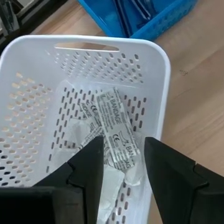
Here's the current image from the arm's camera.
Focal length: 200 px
In 3D, how far are the fingertips from the white perforated basket @ (16, 106)? about 137 millimeters
